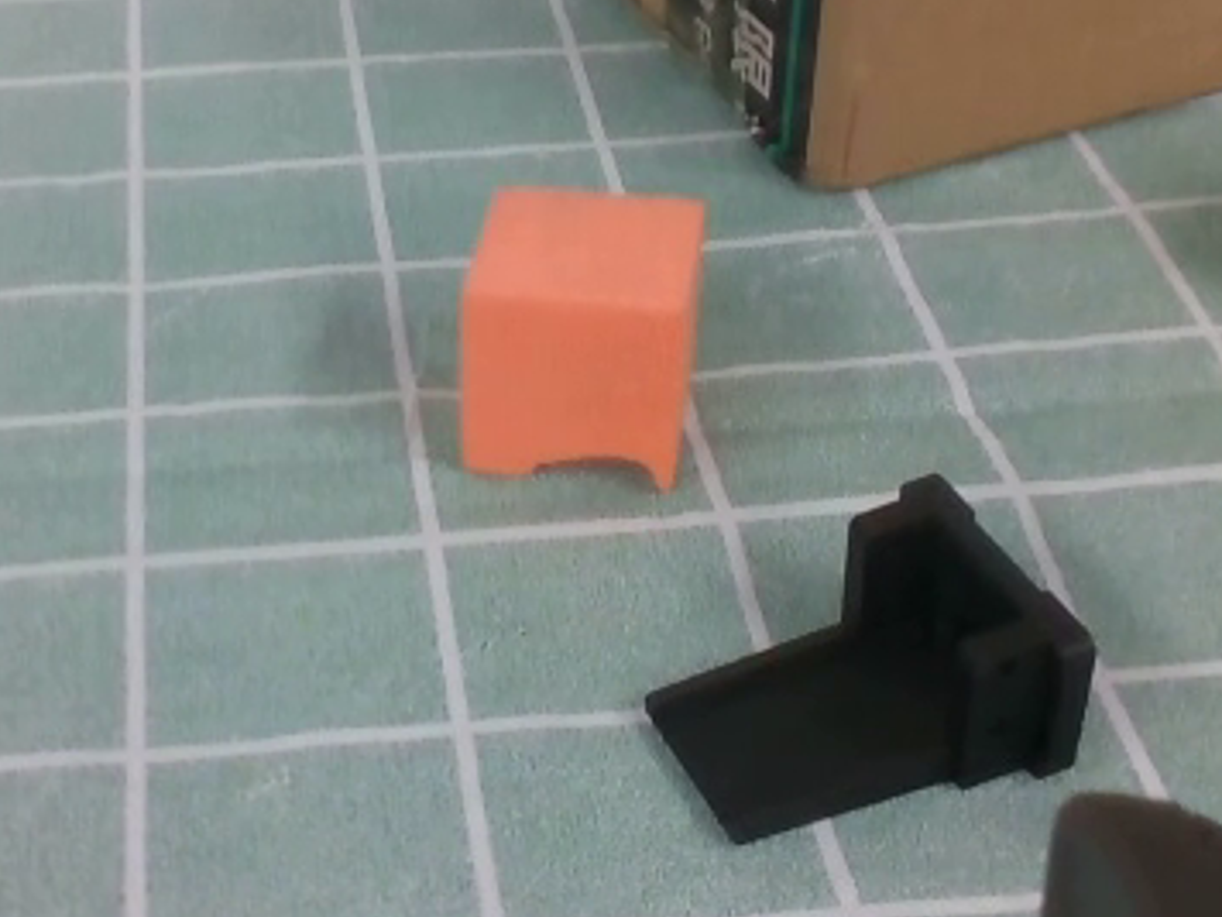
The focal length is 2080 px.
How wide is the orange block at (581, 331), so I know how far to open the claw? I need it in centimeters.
That'd be about 3.7 cm.
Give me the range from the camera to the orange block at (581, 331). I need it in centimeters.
Approximately 33.0 cm.
